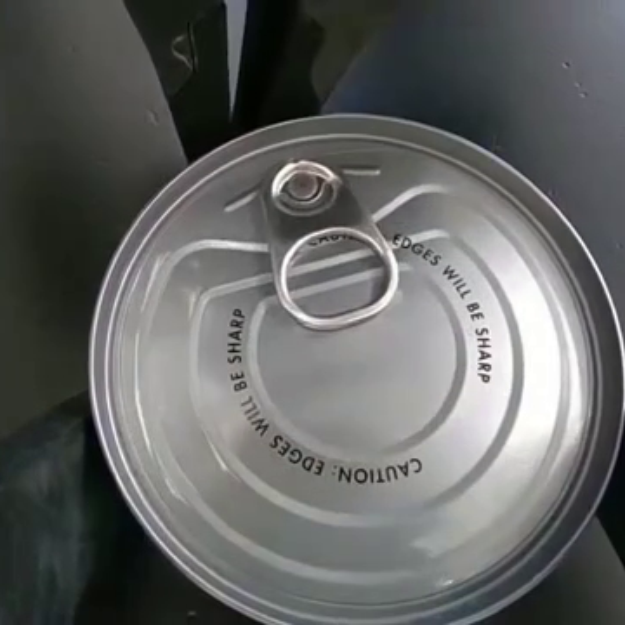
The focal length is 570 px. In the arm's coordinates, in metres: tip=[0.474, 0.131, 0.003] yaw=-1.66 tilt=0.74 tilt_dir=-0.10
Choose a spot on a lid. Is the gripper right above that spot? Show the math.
Lid: pixel (358, 375)
Going straight down, the gripper lands at: (362, 405)
Gap right in the picture ~ -0.003 m
Gap up in the picture ~ 0.000 m
Picture right, in the arm's axes = (cos(yaw), sin(yaw)) = (cos(-1.66), sin(-1.66)) = (-0.089, -0.996)
Picture up, in the arm's axes = (-sin(yaw), cos(yaw)) = (0.996, -0.089)
Move = gap right * picture right + gap up * picture up = -0.003 * (-0.089, -0.996) + 0.000 * (0.996, -0.089) = (0.000, 0.003) m
Target = tip + move = (0.474, 0.131) + (0.000, 0.003) = (0.474, 0.134) m
Distance to move = sqrt(0.000**2 + 0.003**2) = 0.003 m
Lined up (within 0.02 m)? 0.003 < 0.02, so yes
